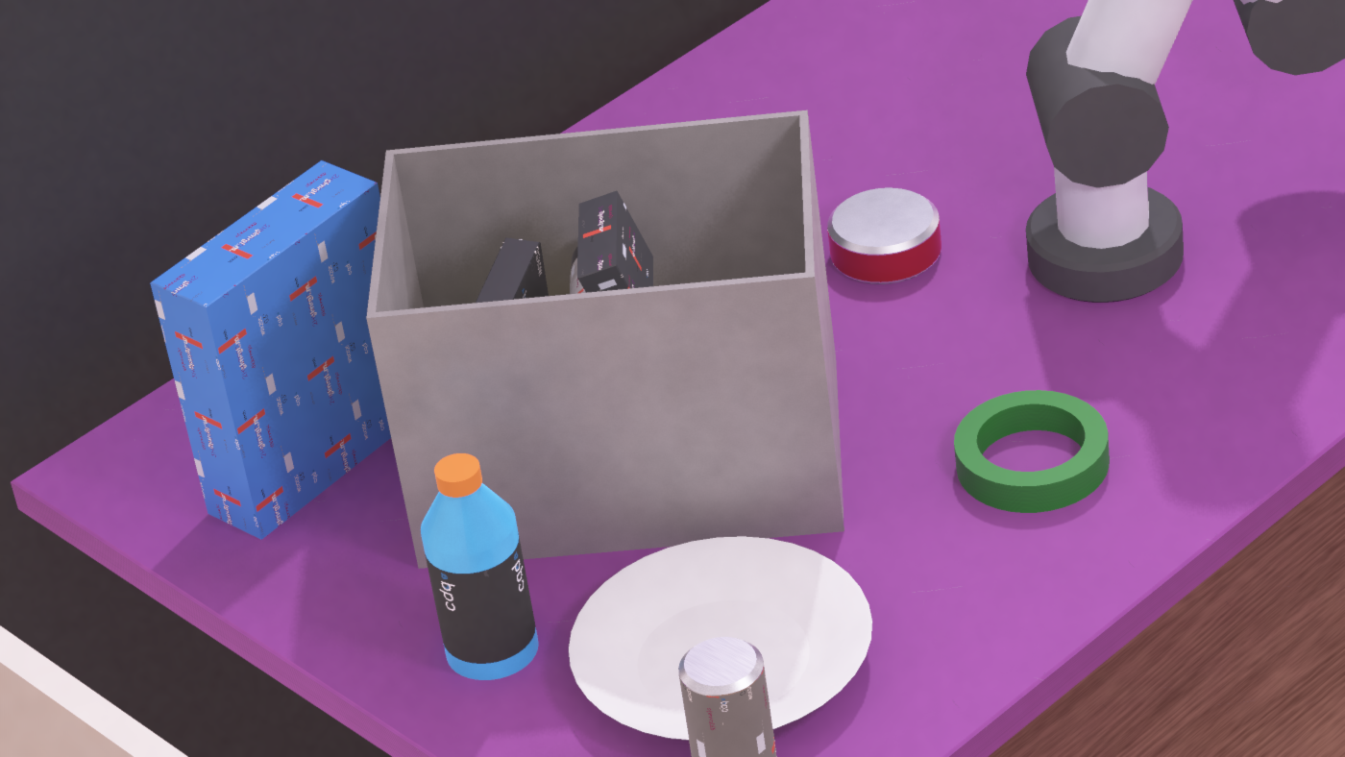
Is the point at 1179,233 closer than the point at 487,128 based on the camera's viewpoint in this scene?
Yes

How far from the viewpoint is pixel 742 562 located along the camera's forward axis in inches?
101.52

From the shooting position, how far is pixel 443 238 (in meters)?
2.71

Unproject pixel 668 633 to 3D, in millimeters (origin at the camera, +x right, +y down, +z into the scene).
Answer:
(-3, 173, 2547)

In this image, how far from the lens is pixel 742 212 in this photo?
2.69m

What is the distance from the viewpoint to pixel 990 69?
3.06m

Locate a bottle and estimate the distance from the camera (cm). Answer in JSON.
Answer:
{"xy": [477, 574], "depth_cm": 248.1}

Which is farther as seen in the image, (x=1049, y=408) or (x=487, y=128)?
(x=487, y=128)

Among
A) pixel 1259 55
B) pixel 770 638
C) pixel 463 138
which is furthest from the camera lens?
pixel 463 138

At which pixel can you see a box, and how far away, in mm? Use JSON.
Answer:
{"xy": [279, 349], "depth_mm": 2632}

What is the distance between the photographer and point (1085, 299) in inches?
109.78

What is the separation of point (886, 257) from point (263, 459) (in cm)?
50.1

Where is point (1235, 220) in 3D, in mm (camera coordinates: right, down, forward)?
(428, -120, 2854)

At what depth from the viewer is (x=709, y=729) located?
2324 millimetres

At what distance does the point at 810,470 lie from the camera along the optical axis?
8.477ft

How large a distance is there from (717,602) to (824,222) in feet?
1.48

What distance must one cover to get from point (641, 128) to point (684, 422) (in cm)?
22.7

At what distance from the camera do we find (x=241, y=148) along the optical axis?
292.4 centimetres

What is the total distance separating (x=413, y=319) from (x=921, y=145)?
621 mm
